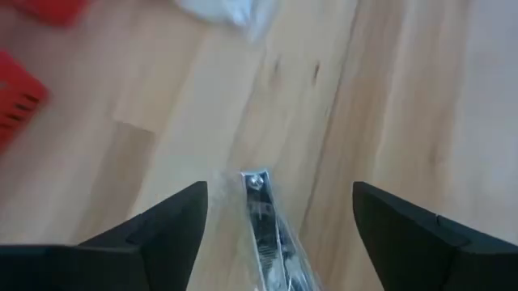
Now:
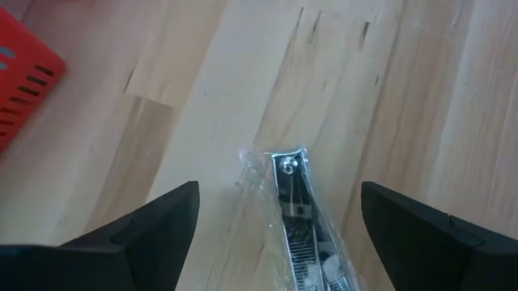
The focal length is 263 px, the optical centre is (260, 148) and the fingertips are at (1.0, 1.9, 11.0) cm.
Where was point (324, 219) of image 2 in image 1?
[286, 225]
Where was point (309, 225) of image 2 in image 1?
[274, 230]
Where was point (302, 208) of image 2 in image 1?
[267, 216]
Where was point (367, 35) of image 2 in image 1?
[318, 74]
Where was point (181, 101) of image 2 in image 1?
[160, 127]
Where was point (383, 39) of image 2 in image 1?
[330, 78]
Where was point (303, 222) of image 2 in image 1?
[269, 228]
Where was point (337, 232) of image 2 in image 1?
[296, 236]
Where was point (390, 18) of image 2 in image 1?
[336, 62]
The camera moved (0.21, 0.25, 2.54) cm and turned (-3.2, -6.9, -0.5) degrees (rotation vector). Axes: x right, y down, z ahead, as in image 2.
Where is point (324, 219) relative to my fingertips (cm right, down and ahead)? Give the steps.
In image 1: (286, 225)
Lens distortion: small
With the camera's turn undone = (286, 225) rotated by (3.2, 6.9, 0.5) degrees = (317, 211)
Shift in y = 211 − 219 = -8 px, too small to triangulate
Depth by eye ≈ 12.4 cm
Right of the camera = (x − centre x) × depth ÷ focal length = (324 − 260) × 12.4 ÷ 263 = 3.0 cm
Down from the camera = (y − centre y) × depth ÷ focal length = (219 − 148) × 12.4 ÷ 263 = 3.3 cm
From the fingertips = (right, down, depth) − fingertips = (3.0, 3.3, 12.4) − (1.0, 1.9, 11.0) = (2.0, 1.4, 1.4) cm
Between the fingers? no
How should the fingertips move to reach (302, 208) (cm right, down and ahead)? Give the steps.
In image 1: (267, 216)
Lens distortion: small
With the camera's turn undone = (267, 216) rotated by (3.2, 6.9, 0.5) degrees = (298, 201)
Shift in y = 201 − 208 = -7 px, too small to triangulate
Depth by eye ≈ 12.6 cm
Right of the camera = (x − centre x) × depth ÷ focal length = (302 − 260) × 12.6 ÷ 263 = 2.0 cm
Down from the camera = (y − centre y) × depth ÷ focal length = (208 − 148) × 12.6 ÷ 263 = 2.9 cm
From the fingertips = (right, down, depth) − fingertips = (2.0, 2.9, 12.6) − (1.0, 1.9, 11.0) = (1.0, 1.0, 1.6) cm
Between the fingers? maybe
